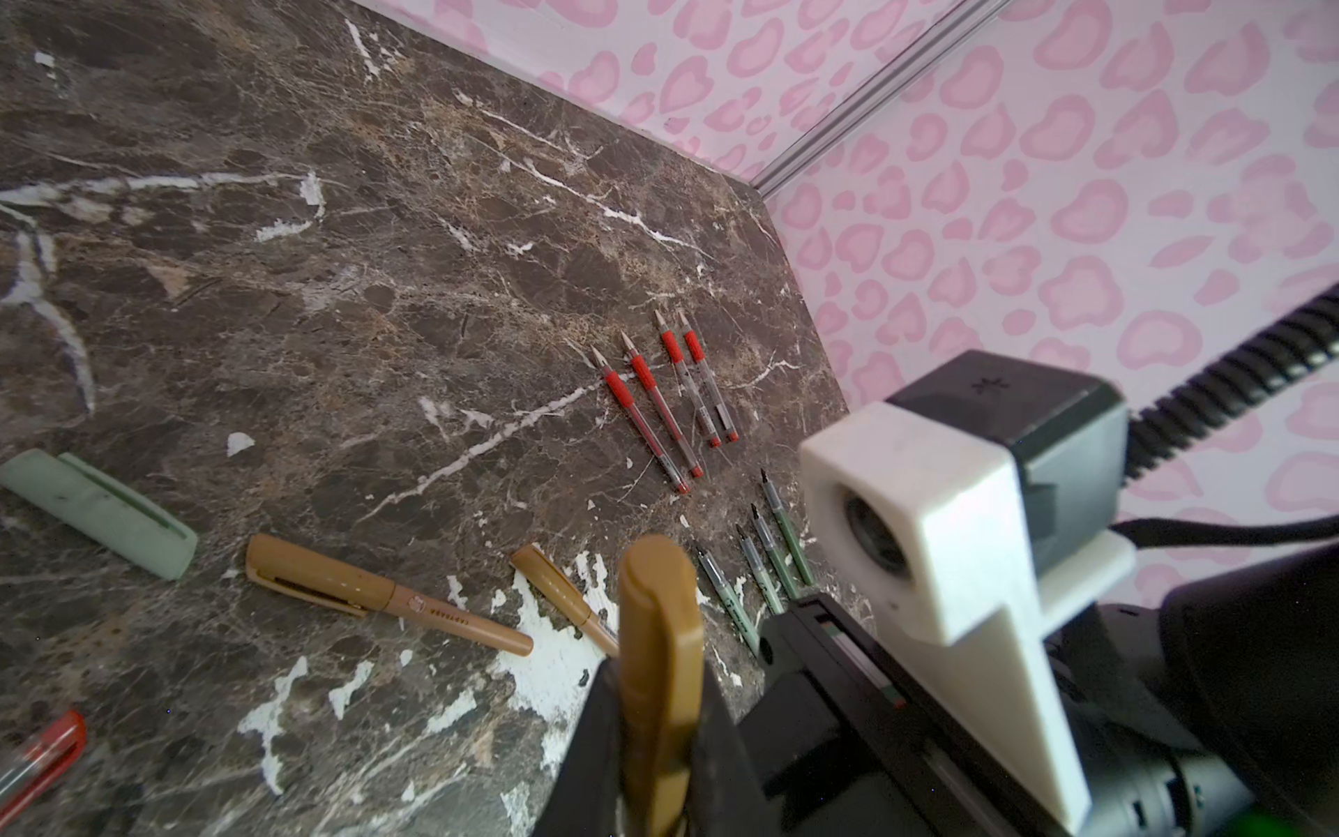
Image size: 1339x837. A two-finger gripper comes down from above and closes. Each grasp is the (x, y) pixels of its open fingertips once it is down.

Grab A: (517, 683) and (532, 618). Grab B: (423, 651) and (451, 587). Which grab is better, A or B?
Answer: B

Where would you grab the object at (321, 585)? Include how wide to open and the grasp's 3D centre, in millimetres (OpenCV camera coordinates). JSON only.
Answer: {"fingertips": [[386, 647], [419, 568]], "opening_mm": 34, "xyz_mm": [-120, 85, 225]}

